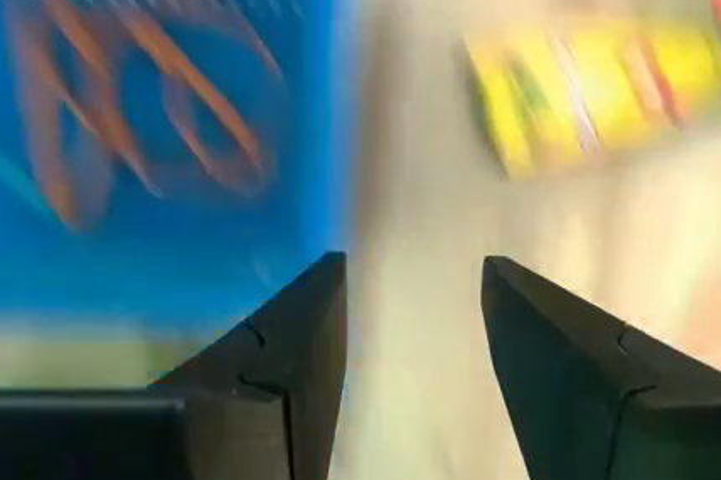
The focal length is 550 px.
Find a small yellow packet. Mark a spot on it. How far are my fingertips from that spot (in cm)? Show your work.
Where the fingertips would meet: pixel (416, 288), depth ≈ 11.0 cm
Small yellow packet: pixel (592, 88), depth ≈ 20.0 cm
Forward = object depth - fingertip depth = 20.0 - 11.0 = 9.0 cm
Right of the fingertips ≈ 7.3 cm
Down from the fingertips ≈ -5.8 cm
Total distance = sqrt(forward^2 + right^2 + down^2) = sqrt(9.0^2 + 7.3^2 + (-5.8)^2) = 13.0 cm
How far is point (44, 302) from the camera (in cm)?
15.4
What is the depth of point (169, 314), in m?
0.157
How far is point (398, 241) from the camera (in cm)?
21.3
